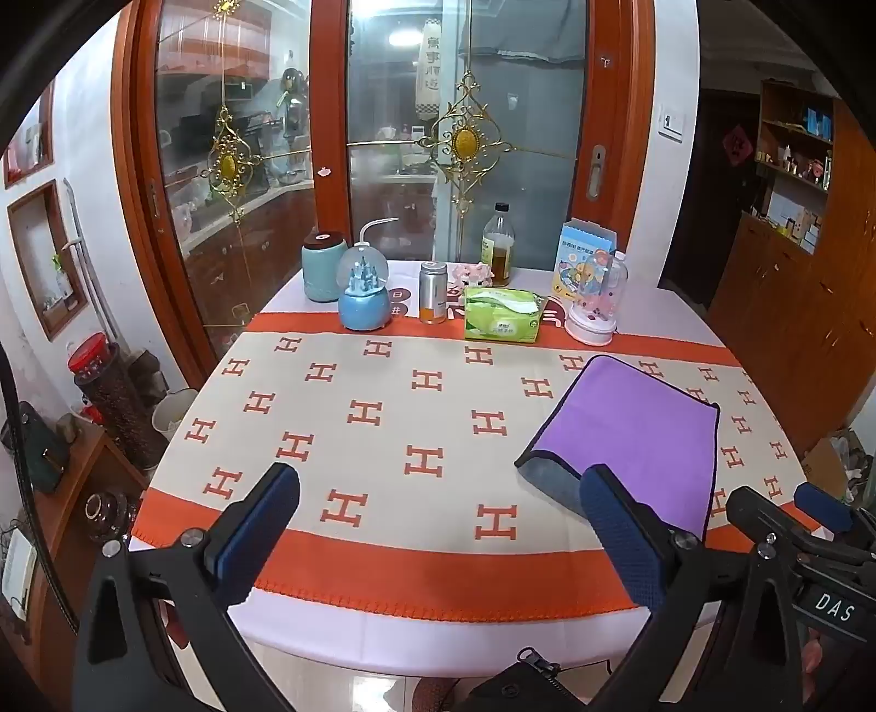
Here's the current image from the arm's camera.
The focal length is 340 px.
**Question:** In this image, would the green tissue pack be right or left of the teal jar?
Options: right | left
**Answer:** right

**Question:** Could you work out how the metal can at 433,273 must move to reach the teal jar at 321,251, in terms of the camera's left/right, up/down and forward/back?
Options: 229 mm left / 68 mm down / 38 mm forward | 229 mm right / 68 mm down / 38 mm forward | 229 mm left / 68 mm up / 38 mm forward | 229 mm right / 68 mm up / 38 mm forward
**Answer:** 229 mm left / 68 mm up / 38 mm forward

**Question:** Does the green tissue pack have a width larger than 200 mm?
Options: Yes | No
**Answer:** No

